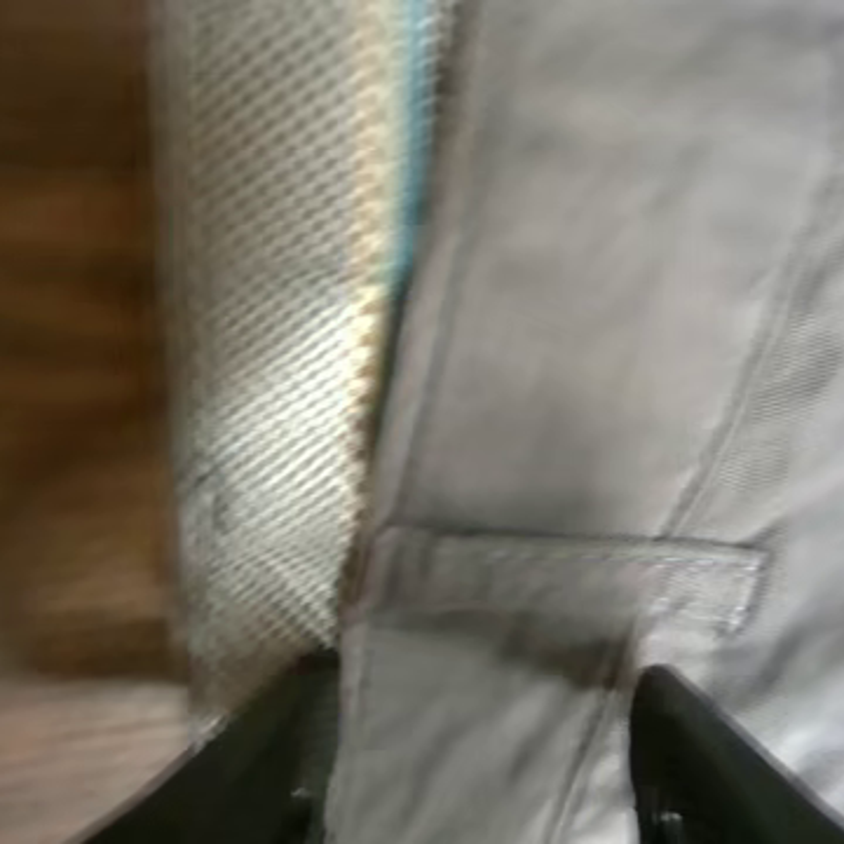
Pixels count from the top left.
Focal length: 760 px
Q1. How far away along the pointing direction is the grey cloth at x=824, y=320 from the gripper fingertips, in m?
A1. 0.025 metres ahead.

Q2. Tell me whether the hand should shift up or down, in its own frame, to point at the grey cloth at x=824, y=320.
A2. Go up.

